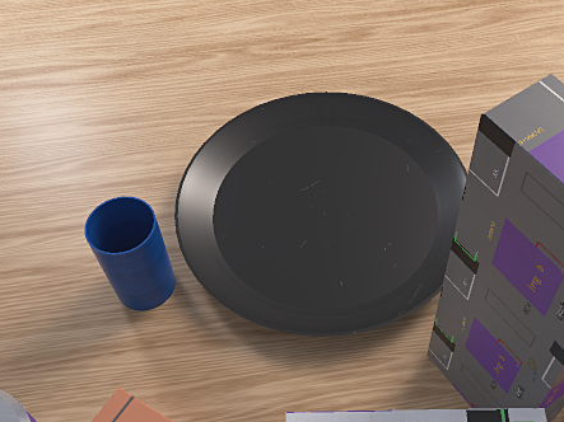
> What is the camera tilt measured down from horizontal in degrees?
55 degrees
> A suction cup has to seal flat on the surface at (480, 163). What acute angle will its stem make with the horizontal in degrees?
0 degrees
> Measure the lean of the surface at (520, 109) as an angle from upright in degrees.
90 degrees
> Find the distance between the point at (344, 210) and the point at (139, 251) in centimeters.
15.0 centimetres
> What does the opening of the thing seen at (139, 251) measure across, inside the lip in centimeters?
3.8 centimetres
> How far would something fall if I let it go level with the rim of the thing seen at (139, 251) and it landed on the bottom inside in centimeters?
6.6 centimetres
